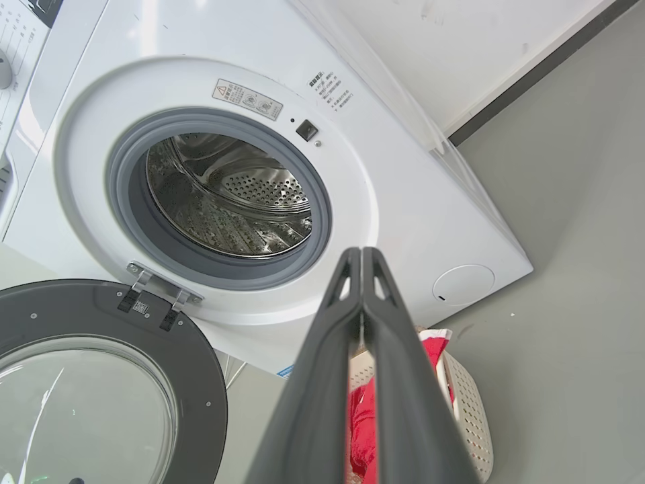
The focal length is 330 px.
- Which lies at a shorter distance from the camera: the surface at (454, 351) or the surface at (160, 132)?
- The surface at (160, 132)
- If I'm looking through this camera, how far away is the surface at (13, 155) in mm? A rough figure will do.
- 483 millimeters
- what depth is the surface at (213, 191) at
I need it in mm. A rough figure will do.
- 948 millimeters
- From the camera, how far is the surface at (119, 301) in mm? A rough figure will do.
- 582 millimeters
